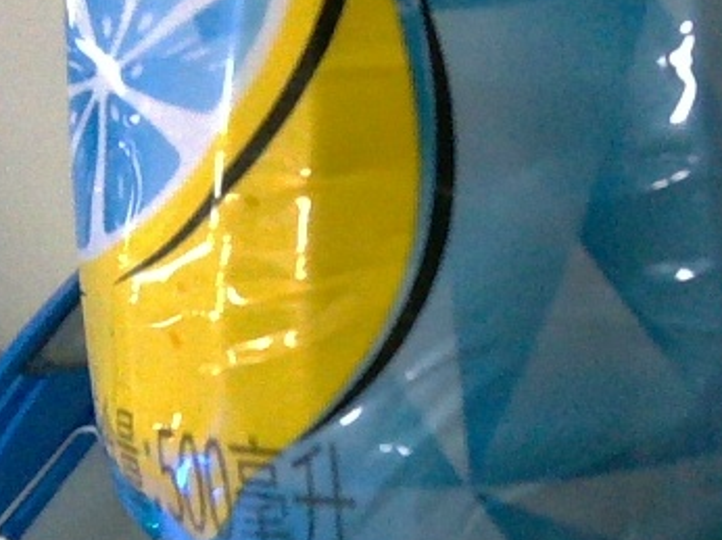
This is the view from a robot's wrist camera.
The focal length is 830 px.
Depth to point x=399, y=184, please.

Approximately 2.7 in.

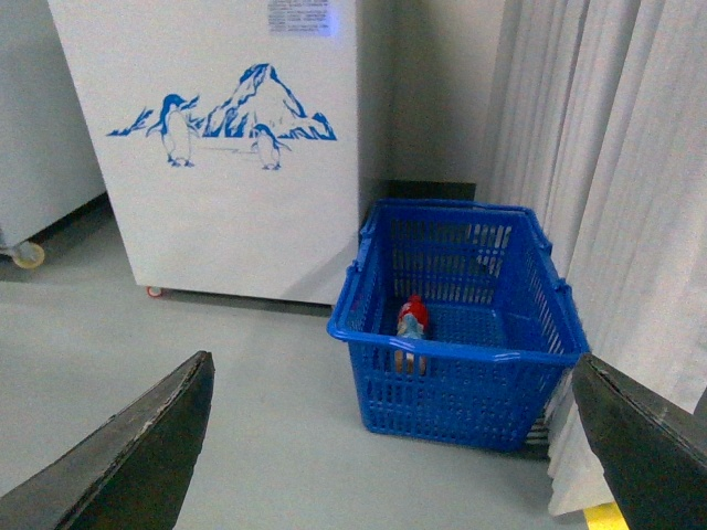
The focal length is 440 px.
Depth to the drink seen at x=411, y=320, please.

Approximately 33.8 in.

